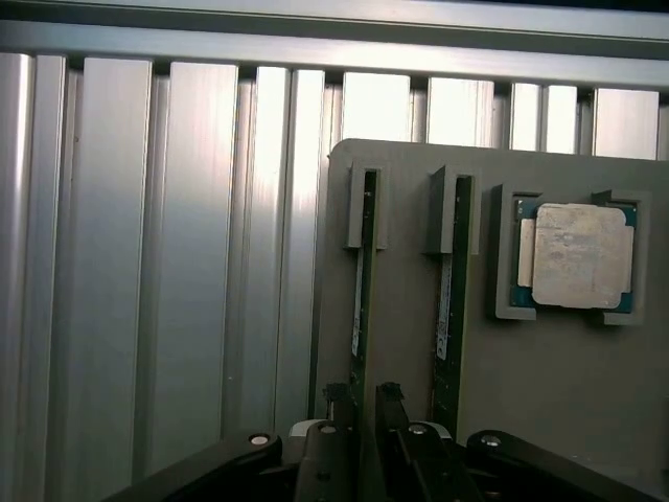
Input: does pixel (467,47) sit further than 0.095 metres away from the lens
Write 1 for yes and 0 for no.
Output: 1
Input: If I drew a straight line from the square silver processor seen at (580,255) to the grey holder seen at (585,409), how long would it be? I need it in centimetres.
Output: 7.2 centimetres
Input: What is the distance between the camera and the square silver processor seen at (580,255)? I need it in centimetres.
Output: 17.1 centimetres
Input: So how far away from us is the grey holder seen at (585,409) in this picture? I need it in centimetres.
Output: 18.4 centimetres
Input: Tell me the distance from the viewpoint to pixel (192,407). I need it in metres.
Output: 0.187 metres
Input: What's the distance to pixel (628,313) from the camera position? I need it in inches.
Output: 6.9 inches
